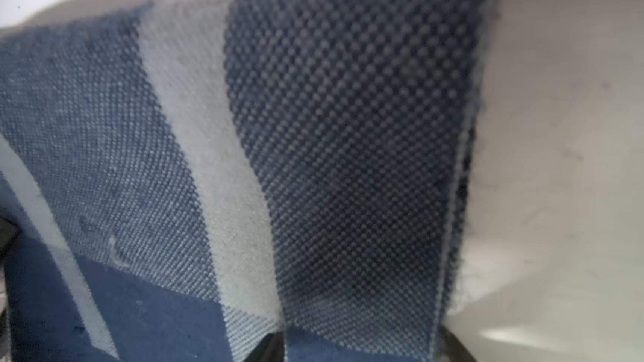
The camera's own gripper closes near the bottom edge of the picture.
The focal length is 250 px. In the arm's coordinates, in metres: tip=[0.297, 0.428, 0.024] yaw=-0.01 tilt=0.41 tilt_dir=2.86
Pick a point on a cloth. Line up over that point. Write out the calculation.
Cloth: pixel (345, 153)
Going straight down, the gripper lands at: (356, 345)
Error right in the image ~ -0.003 m
Error up in the image ~ 0.068 m
Image right, in the arm's axes = (cos(yaw), sin(yaw)) = (cos(-0.01), sin(-0.01)) = (1.000, -0.010)
Image up, in the arm's axes = (-sin(yaw), cos(yaw)) = (0.010, 1.000)
Move = error right * image right + error up * image up = -0.003 * (1.000, -0.010) + 0.068 * (0.010, 1.000) = (-0.002, 0.068) m
Goal = tip + move = (0.297, 0.428) + (-0.002, 0.068) = (0.295, 0.496) m
Distance to move = sqrt((-0.002)**2 + 0.068**2) = 0.068 m
Lined up before moving (within 0.02 m)? 0.068 >= 0.02, so no
